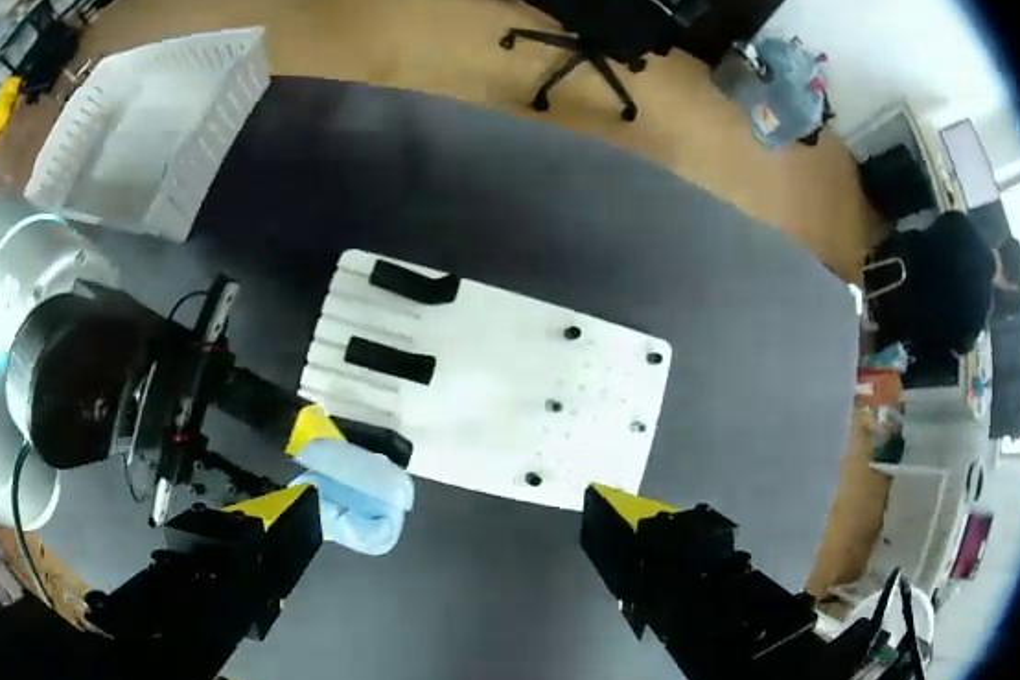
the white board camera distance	303 mm.
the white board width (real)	158 mm.
